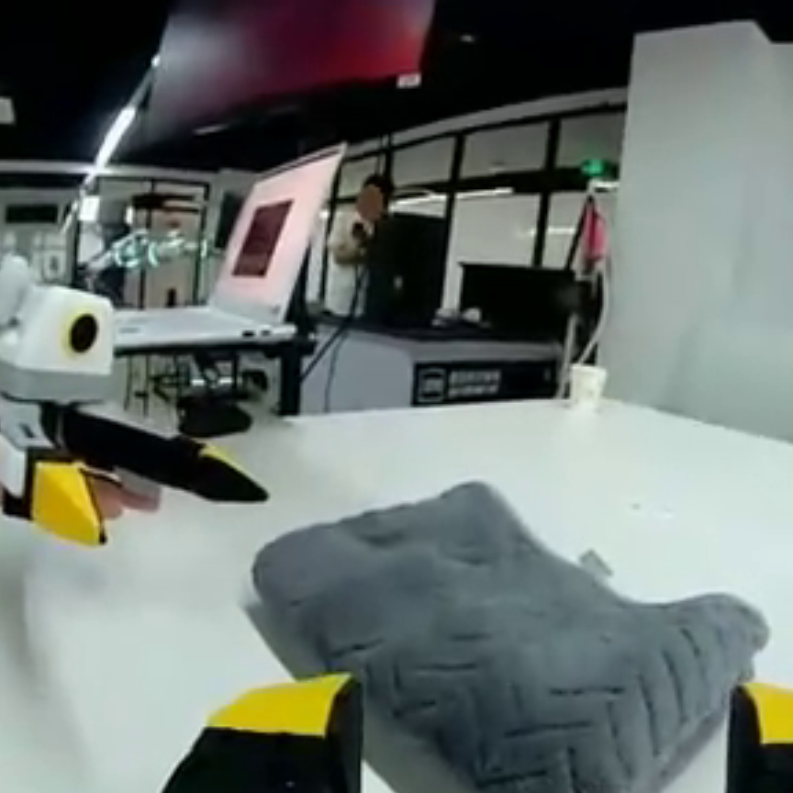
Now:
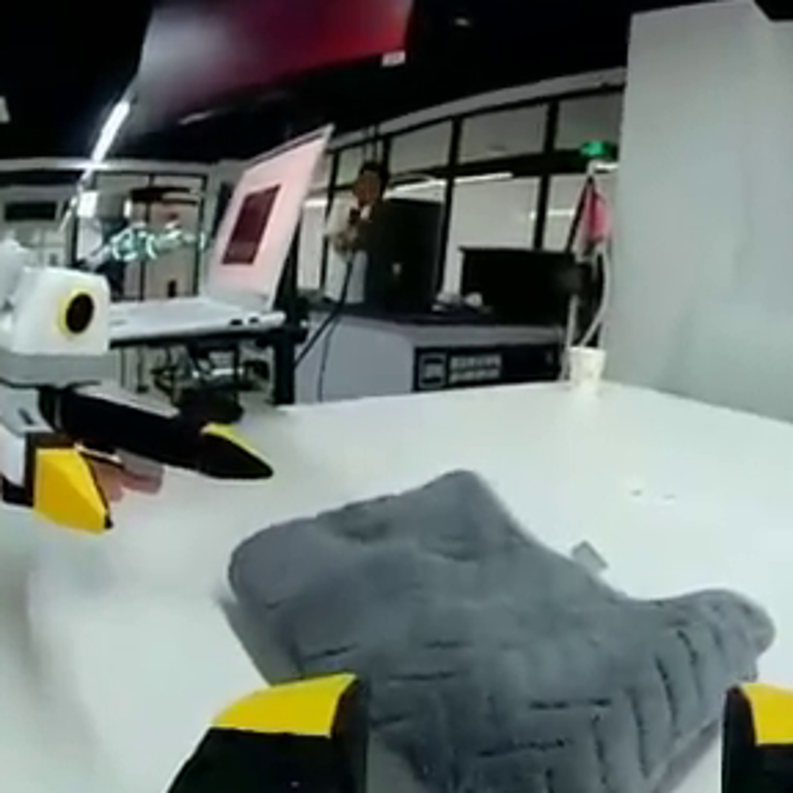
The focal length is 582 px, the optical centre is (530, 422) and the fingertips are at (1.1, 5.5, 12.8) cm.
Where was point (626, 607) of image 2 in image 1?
[632, 609]
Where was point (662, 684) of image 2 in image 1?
[669, 675]
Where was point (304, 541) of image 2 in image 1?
[324, 545]
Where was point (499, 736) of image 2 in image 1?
[523, 719]
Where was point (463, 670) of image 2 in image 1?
[486, 662]
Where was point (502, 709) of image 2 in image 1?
[524, 695]
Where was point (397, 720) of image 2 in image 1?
[427, 705]
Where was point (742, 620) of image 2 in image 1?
[741, 621]
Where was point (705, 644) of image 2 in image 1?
[708, 641]
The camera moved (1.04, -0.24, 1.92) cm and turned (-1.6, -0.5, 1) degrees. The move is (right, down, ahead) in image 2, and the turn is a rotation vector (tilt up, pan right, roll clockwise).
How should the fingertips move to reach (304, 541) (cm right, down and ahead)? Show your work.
In image 1: (324, 545)
Lens distortion: too large to triangulate
Estimated depth ≈ 29.4 cm
Right of the camera ≈ -12.2 cm
Down from the camera ≈ 6.5 cm
From the fingertips = (right, down, depth) − fingertips = (-12.2, 6.5, 29.4) − (1.1, 5.5, 12.8) = (-13.3, 1.0, 16.6) cm
Would closing now pinch that exact spot? no
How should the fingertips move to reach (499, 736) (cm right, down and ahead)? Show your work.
In image 1: (523, 719)
Lens distortion: too large to triangulate
Estimated depth ≈ 16.1 cm
Right of the camera ≈ -0.9 cm
Down from the camera ≈ 9.7 cm
From the fingertips = (right, down, depth) − fingertips = (-0.9, 9.7, 16.1) − (1.1, 5.5, 12.8) = (-2.0, 4.2, 3.3) cm
Would closing now pinch that exact spot? no
